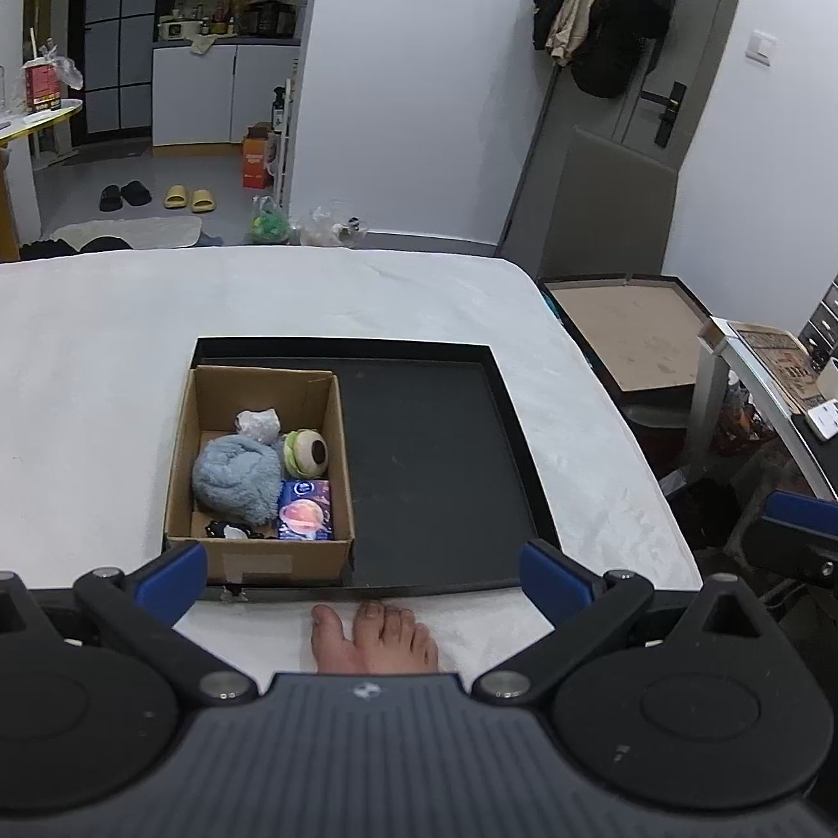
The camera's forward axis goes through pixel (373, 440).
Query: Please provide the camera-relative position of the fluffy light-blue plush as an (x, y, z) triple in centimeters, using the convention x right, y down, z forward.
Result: (-12.1, 4.5, 43.9)
